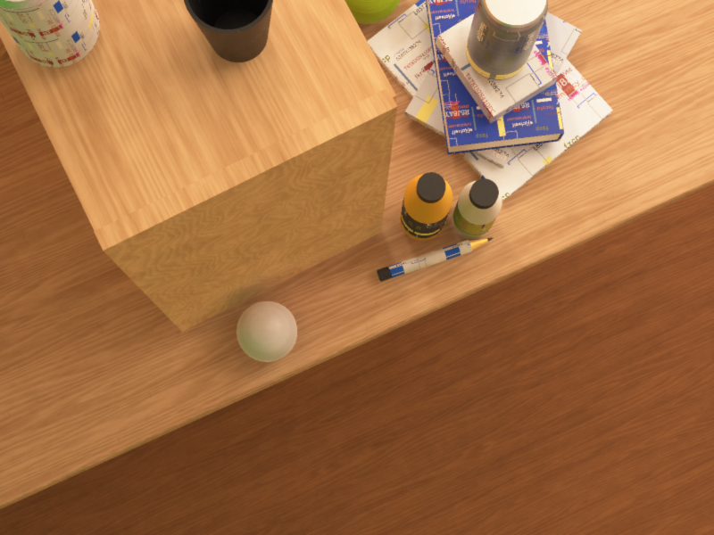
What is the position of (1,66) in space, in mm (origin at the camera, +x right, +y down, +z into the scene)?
(-418, -236, 1418)

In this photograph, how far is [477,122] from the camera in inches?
53.19

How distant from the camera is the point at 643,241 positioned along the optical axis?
214.7cm

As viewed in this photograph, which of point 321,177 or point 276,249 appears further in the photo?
point 276,249

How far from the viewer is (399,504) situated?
2056 mm

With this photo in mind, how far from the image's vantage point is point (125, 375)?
135.0 cm

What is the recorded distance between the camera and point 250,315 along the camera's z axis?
1305mm

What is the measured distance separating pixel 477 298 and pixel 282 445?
0.43m

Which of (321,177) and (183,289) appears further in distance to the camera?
(183,289)

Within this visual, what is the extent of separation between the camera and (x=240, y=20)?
0.95 metres

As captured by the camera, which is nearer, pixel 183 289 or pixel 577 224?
pixel 183 289

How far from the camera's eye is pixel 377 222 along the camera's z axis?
132.3 centimetres

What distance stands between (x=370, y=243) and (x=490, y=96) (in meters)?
0.21

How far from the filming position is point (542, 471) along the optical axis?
206.9cm

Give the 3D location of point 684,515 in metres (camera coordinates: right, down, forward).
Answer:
(0.559, 0.424, 2.057)

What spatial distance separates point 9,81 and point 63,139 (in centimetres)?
52.7

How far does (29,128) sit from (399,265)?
46.0cm
